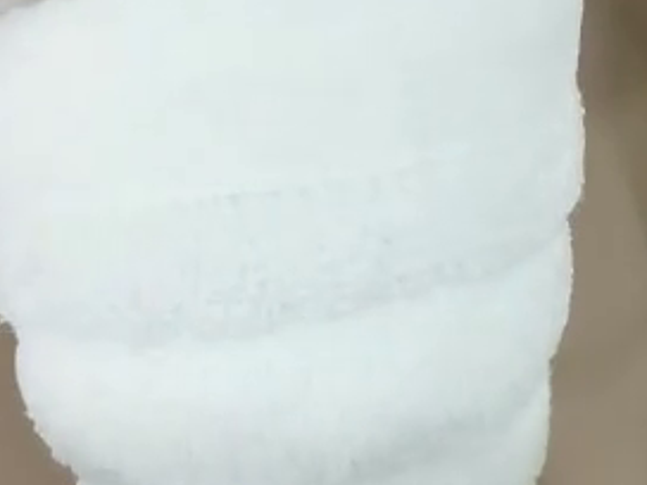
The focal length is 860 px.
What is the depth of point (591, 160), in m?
0.17
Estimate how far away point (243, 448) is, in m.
0.09
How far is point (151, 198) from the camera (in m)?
0.08
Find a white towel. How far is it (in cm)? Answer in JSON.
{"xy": [274, 319], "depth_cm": 8.1}
